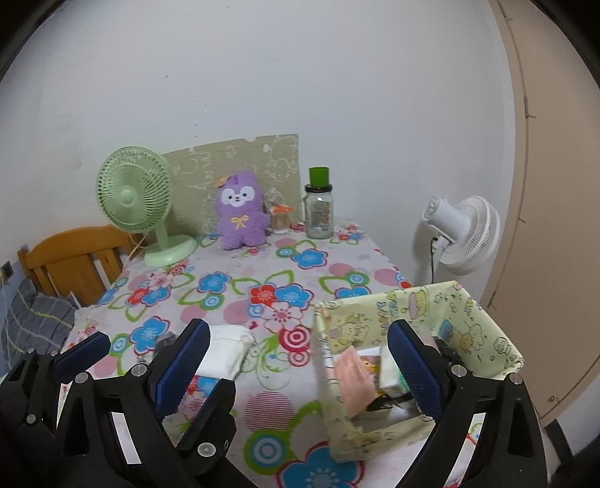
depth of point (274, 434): 7.7 in
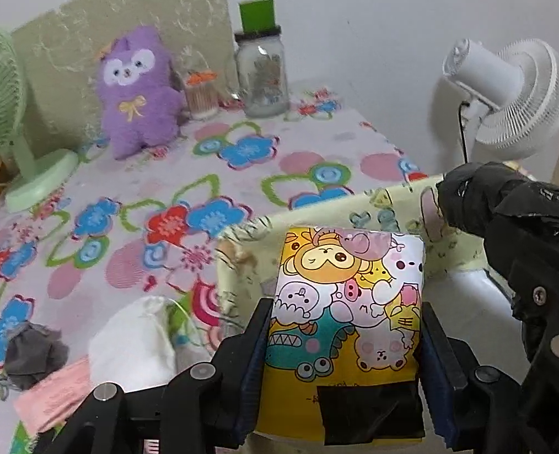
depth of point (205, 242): 12.6 in
